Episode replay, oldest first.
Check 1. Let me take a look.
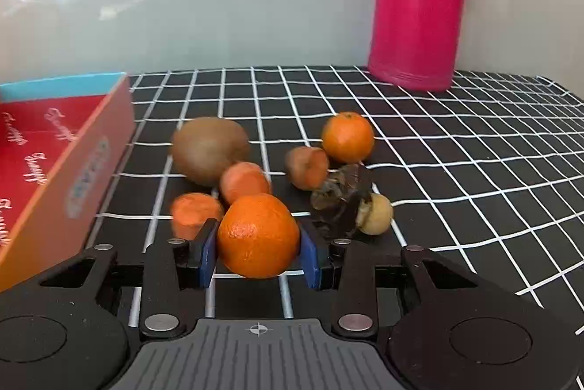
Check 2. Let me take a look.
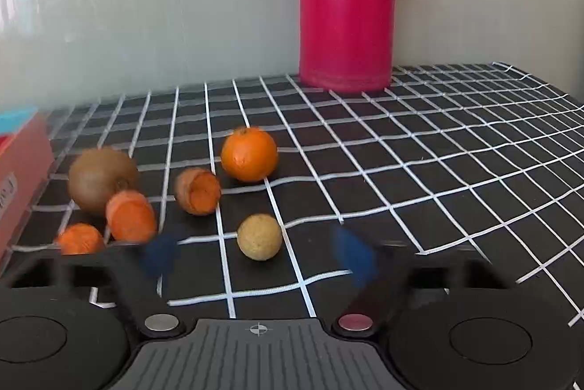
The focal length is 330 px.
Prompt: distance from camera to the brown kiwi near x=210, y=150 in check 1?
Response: Approx. 0.210 metres.

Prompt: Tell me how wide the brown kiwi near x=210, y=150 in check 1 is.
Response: Approx. 0.051 metres.

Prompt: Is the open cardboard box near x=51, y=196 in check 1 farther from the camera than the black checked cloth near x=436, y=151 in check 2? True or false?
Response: False.

